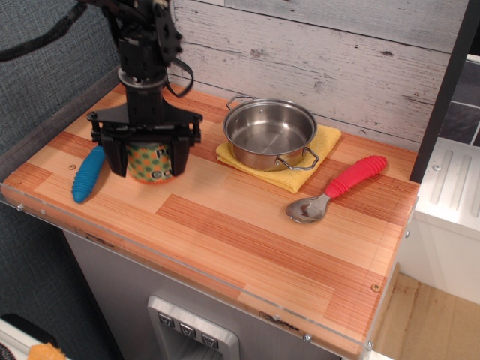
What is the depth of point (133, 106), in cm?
39.7
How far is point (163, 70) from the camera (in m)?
0.393
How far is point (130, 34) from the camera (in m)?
0.363
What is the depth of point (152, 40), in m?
0.360
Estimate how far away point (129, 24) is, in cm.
38.4
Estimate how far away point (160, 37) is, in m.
0.351
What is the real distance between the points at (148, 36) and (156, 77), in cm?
3.5
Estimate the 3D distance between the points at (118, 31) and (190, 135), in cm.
11.4
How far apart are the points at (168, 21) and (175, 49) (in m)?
0.034
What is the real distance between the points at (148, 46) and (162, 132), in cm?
9.6
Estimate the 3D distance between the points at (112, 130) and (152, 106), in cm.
5.4
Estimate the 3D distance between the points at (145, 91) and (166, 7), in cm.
7.4
